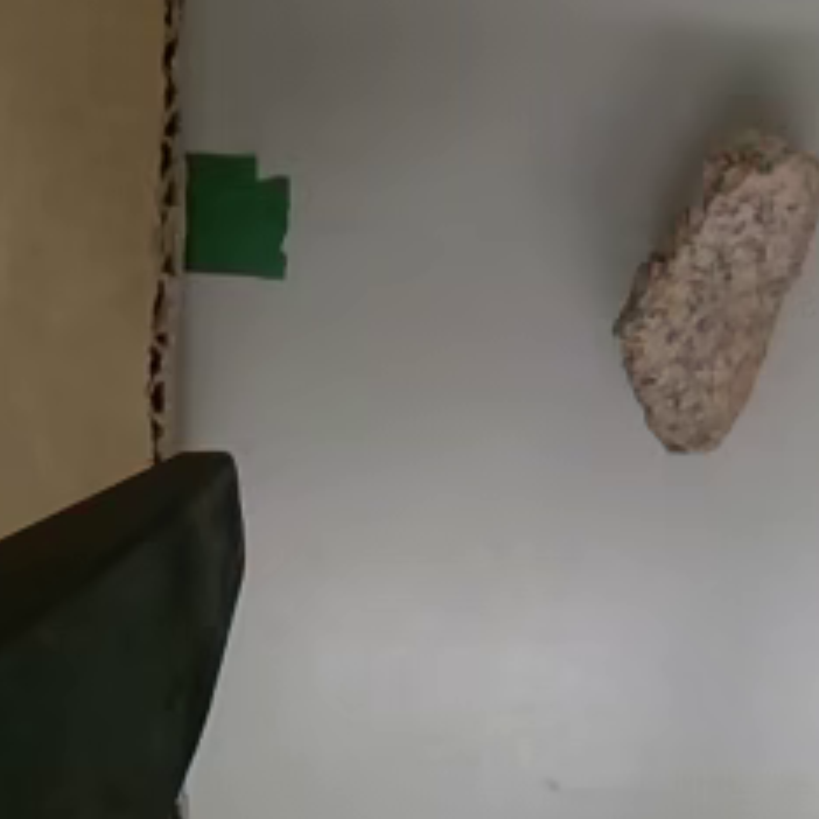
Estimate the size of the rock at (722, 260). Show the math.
True span ~ 6.3 cm
Opposite edges: (653, 433), (772, 138)
Span in the image = sqrt((772 - 653)**2 + (433 - 138)**2) = 318 px
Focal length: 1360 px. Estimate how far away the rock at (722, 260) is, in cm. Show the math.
Distance = focal length * true span / span in the image = 1360 * 6.3 / 318 = 26.9 cm
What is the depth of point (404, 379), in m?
0.29
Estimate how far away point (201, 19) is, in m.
0.28
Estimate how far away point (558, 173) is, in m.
0.28
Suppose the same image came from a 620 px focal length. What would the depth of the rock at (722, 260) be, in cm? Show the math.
Distance = focal length * true span / span in the image = 620 * 6.3 / 318 = 12.3 cm
